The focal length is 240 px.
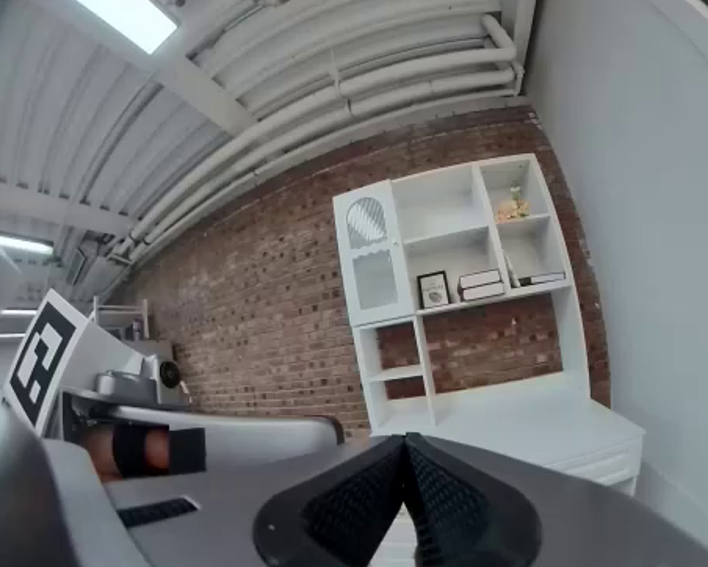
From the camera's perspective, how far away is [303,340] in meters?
1.546

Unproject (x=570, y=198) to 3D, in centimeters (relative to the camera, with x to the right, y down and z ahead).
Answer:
(121.3, -56.2, 100.7)

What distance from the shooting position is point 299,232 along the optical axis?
5.505ft

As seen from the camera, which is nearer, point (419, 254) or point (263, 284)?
point (419, 254)

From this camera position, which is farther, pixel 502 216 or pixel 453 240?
pixel 453 240

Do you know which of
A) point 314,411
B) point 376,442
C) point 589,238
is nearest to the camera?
point 376,442

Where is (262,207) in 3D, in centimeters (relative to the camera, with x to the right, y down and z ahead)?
(-72.5, -59.9, 187.7)

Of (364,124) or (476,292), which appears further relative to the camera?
(364,124)

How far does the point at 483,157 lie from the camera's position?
1.259 meters

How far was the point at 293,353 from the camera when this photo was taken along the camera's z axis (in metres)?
1.567

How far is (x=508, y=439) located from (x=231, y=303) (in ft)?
6.607

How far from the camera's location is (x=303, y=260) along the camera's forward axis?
64.14 inches

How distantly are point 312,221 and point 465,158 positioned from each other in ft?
3.497

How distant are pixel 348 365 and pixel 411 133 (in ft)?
5.149

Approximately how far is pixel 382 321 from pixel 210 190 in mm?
1841

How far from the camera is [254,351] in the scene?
1713mm

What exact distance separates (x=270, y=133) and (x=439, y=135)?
1113mm

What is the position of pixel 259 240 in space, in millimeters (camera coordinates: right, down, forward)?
(-721, -333, 1830)

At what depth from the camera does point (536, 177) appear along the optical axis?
85.9cm

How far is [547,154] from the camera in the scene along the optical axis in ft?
3.599

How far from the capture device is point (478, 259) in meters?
1.114

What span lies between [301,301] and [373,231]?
2.458ft

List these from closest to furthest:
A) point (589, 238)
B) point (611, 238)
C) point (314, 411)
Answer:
point (611, 238) → point (589, 238) → point (314, 411)
